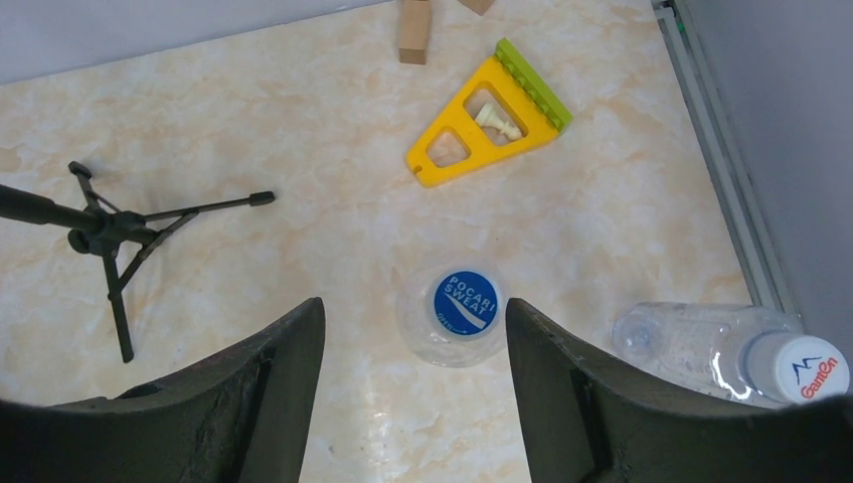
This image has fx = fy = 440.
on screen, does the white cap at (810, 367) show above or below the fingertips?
Below
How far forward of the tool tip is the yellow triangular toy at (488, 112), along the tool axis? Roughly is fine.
26 centimetres
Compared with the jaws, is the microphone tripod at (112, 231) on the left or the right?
Left
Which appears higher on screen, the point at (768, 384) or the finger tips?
The finger tips
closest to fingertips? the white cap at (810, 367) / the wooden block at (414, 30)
The white cap
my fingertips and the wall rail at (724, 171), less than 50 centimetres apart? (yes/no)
Yes
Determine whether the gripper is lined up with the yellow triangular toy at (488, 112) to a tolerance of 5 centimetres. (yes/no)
No
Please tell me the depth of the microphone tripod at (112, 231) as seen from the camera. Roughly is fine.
32 centimetres
